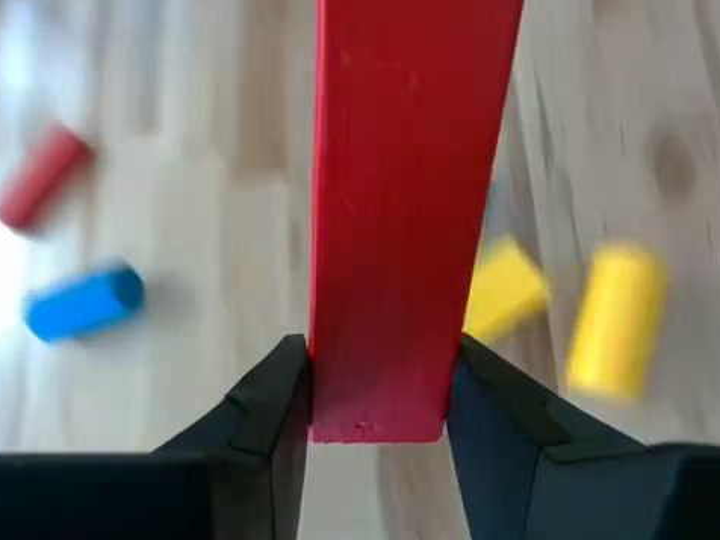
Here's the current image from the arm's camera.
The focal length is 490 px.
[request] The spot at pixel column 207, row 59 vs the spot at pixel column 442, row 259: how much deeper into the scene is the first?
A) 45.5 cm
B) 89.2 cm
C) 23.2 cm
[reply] C) 23.2 cm
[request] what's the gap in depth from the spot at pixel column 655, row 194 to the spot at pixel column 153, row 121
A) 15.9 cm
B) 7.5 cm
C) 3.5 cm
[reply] B) 7.5 cm
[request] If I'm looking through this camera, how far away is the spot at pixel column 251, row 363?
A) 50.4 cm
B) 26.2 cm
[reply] B) 26.2 cm
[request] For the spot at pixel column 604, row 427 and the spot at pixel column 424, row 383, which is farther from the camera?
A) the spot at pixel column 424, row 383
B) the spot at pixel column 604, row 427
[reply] A) the spot at pixel column 424, row 383
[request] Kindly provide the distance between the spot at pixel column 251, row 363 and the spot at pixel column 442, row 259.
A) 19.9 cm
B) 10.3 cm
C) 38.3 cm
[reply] A) 19.9 cm
